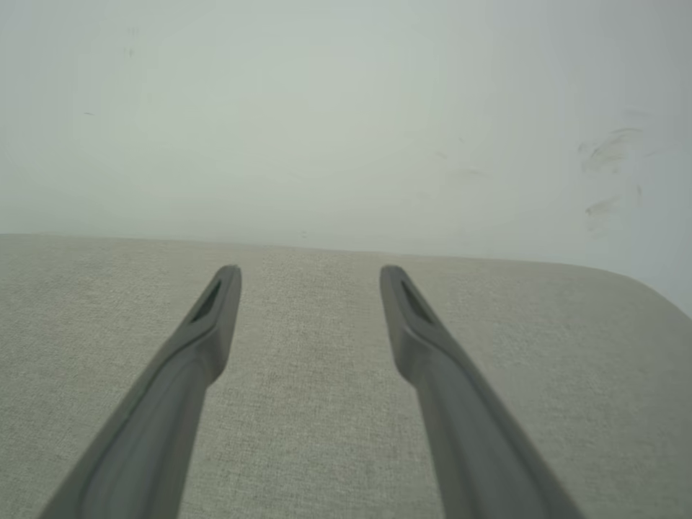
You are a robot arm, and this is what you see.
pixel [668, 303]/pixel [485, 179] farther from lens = pixel [485, 179]
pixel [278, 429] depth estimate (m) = 0.240
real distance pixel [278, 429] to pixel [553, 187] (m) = 0.567
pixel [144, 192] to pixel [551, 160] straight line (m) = 0.702
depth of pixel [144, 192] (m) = 0.628
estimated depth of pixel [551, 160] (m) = 0.573
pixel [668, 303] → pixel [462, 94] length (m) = 0.372
